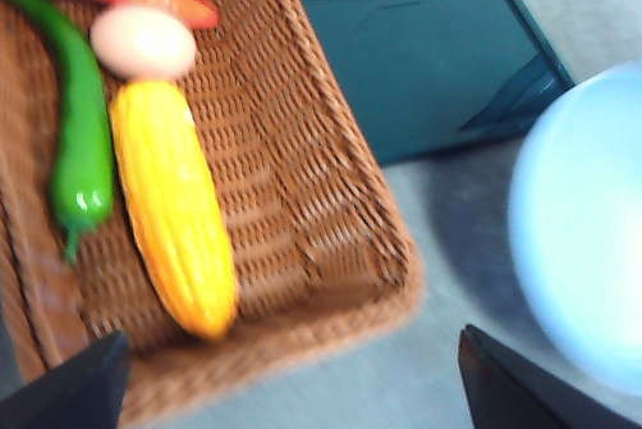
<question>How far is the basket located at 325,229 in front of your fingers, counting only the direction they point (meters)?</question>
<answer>0.209</answer>
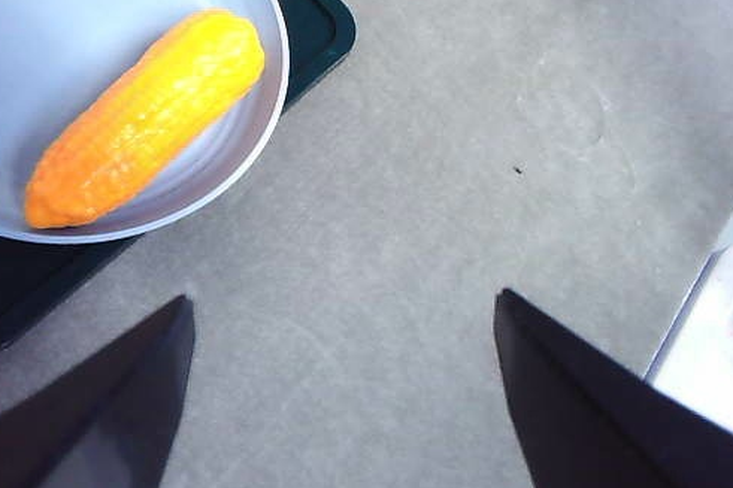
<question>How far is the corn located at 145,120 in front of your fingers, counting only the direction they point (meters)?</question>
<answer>0.173</answer>
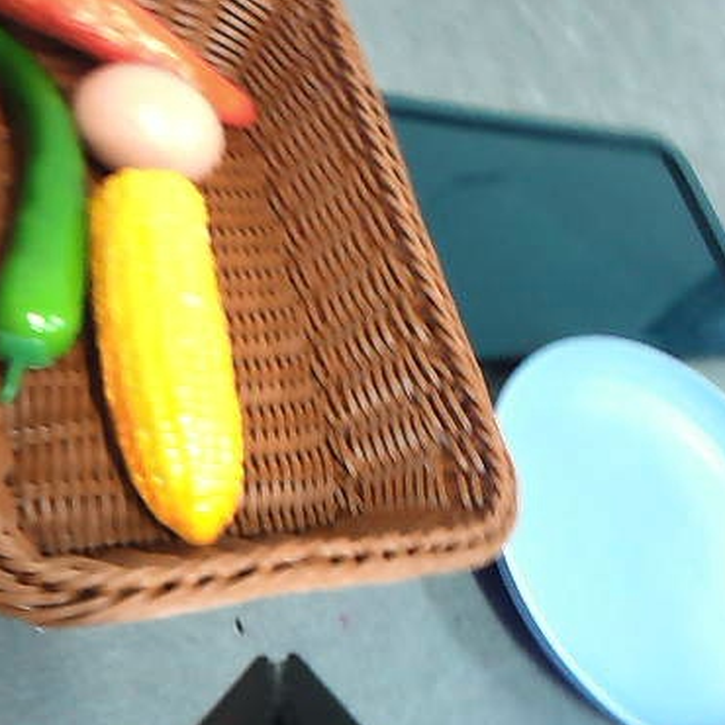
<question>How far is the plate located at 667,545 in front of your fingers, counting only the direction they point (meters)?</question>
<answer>0.283</answer>
